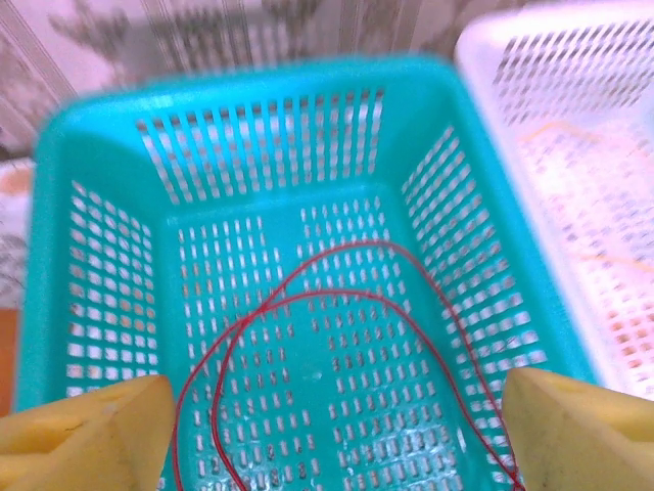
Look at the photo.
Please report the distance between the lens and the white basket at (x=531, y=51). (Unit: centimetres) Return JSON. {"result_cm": 30.4}
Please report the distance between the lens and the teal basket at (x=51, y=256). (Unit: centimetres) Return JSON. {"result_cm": 19.8}
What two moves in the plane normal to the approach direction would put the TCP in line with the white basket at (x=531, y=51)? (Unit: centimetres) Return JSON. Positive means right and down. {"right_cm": 15.3, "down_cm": -7.4}
